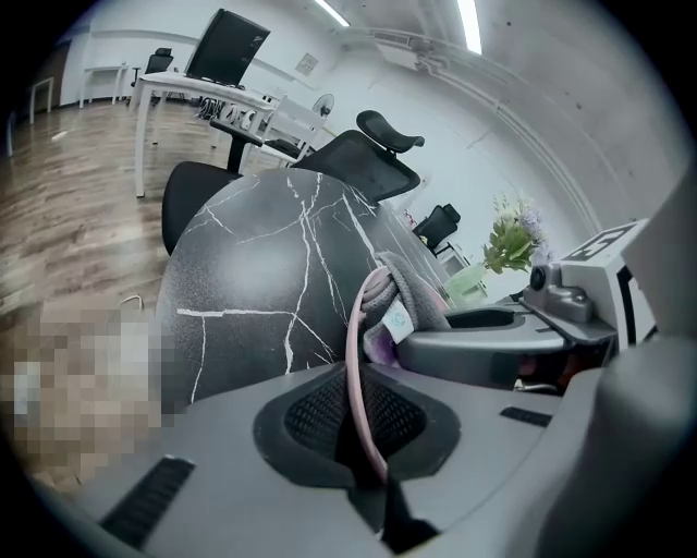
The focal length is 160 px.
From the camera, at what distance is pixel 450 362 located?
0.248ft

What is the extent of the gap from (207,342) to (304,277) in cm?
8.9

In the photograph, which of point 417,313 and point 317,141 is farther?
point 317,141

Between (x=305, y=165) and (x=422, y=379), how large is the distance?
2.967ft

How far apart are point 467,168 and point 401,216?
54.65 inches

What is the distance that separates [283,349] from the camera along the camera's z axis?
0.097 metres

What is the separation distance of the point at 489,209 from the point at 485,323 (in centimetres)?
302.5

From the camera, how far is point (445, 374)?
0.077 meters

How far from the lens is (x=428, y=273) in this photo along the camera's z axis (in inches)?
16.53

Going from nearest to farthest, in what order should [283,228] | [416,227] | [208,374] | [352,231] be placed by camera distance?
1. [208,374]
2. [283,228]
3. [352,231]
4. [416,227]

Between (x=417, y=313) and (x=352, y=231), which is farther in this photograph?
(x=352, y=231)

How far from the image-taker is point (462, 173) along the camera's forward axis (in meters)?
2.047

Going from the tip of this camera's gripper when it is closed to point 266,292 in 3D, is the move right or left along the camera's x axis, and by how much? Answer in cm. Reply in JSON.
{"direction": "left", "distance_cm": 6.6}

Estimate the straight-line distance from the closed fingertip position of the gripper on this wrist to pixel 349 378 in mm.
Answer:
19

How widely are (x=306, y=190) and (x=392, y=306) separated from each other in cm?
24.2

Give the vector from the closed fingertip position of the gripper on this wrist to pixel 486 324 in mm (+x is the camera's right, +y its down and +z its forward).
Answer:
(108, -17, 1)

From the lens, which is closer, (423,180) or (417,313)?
(417,313)

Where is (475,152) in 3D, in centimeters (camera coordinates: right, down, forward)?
(205.5, -207.3, 182.6)

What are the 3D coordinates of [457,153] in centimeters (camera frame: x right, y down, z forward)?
(180.9, -209.3, 198.0)

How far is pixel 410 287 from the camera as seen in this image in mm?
104

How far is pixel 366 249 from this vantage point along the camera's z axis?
0.253 metres

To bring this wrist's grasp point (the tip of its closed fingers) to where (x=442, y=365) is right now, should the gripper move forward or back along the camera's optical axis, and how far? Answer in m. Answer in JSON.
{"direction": "back", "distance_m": 0.032}

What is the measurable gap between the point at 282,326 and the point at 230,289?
0.141ft

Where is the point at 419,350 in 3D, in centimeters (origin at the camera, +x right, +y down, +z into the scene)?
(4.3, 4.1, 8.8)

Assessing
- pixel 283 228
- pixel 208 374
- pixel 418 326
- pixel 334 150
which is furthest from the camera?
pixel 334 150

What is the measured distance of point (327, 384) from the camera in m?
0.079

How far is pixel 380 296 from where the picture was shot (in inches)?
4.27
